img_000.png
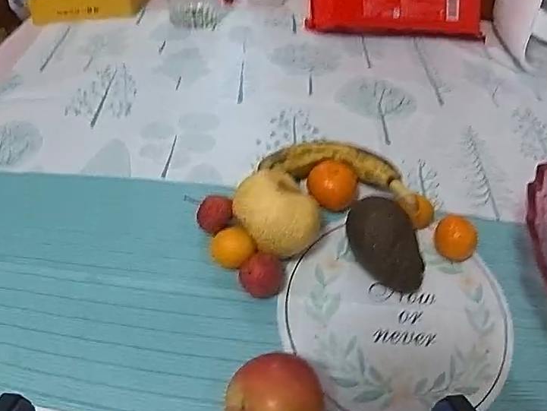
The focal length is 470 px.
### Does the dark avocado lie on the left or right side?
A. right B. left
A

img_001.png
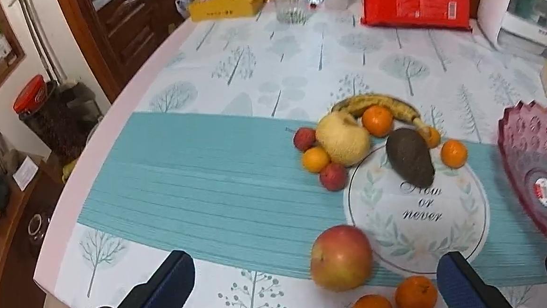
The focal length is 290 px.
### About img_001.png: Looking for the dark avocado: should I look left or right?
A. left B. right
B

